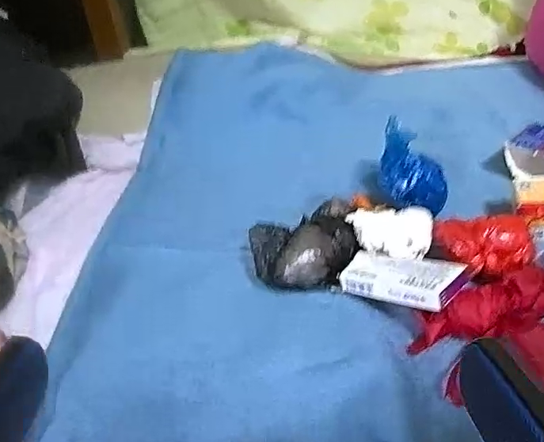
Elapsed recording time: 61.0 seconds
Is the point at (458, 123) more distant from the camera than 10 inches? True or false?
true
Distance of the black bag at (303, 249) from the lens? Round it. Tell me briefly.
16 inches.
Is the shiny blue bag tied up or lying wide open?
The blue bag is tied up, with its top twisted together.
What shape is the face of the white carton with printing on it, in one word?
Rectangular
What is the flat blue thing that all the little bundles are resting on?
It looks like a blue cloth or blanket spread out flat.
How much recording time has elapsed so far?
The elapsed recording time is 61.0 seconds.
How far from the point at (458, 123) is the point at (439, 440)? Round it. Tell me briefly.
My estimate is 18 inches.
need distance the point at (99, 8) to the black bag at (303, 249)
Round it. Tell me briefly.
Just about 33 inches.
